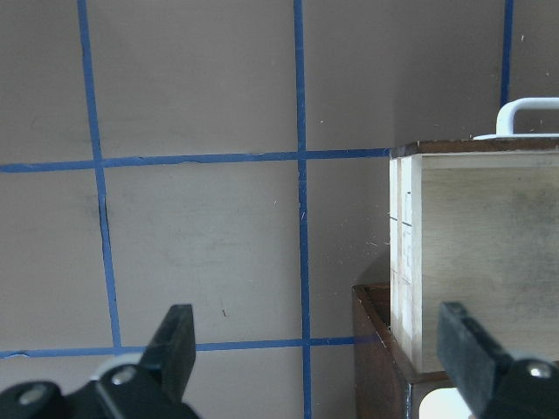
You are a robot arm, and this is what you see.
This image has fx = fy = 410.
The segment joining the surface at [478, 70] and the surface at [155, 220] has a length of 0.416 meters.
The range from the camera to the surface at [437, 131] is 0.481 meters.
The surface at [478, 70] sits 0.472 meters from the camera.
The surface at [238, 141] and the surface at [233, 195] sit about 0.063 meters from each other.
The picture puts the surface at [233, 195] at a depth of 0.486 meters.
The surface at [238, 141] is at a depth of 0.476 meters.
